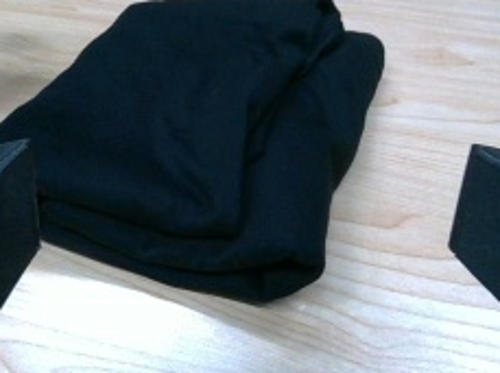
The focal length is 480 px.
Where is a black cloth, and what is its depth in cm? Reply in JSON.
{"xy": [195, 125], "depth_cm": 24.0}
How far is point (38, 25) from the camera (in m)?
0.41
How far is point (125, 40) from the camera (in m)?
0.30
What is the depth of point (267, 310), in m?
0.20
